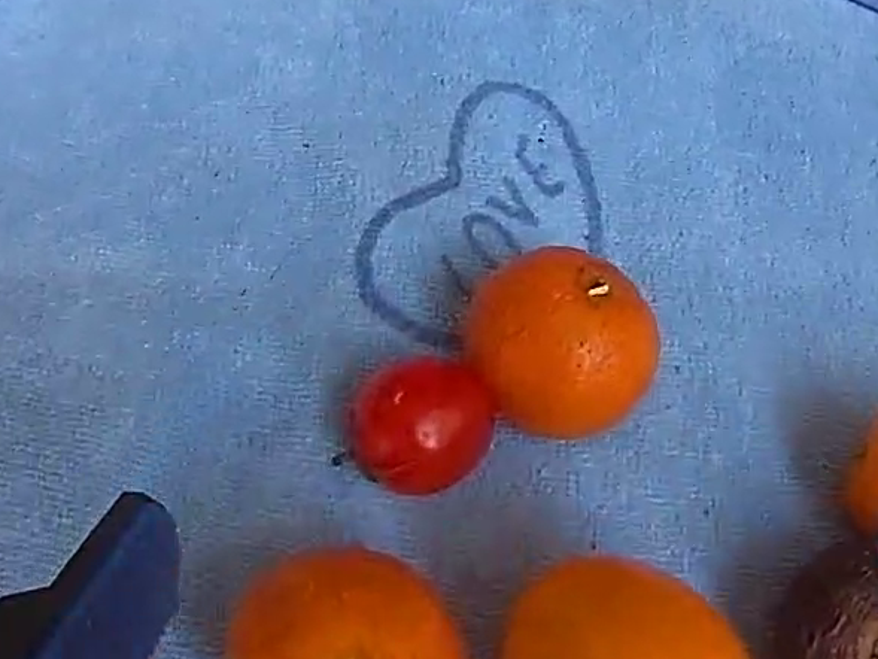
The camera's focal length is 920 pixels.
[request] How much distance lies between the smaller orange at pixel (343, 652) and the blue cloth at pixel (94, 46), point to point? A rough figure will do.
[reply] Roughly 0.18 m
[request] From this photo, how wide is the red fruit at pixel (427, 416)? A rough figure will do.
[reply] Roughly 0.03 m
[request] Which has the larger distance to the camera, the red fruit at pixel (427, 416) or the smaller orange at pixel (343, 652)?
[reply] The red fruit
